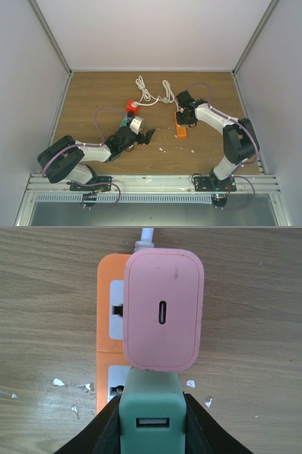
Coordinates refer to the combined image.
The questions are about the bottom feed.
Q: Report the depth value at the green plug near column 152, row 404. Measure in mm.
A: Around 70 mm
Q: need distance the surface at column 10, row 417 to the pink plug near column 163, row 317
Measure in mm.
A: Around 165 mm
Q: Is the surface at column 251, row 325 set back farther from the camera than the surface at column 131, row 385? Write 1 for yes and 0 for no.
A: 1
Q: Is the pink plug near column 163, row 317 less than 100 mm out from the lens? Write 1 for yes and 0 for no.
A: 1
Q: In terms of distance to the camera, which is greater: the surface at column 176, row 421 or the surface at column 202, row 330?
A: The surface at column 202, row 330
Q: What distance is the surface at column 10, row 417 from the camera at? Measure in mm.
A: Around 151 mm
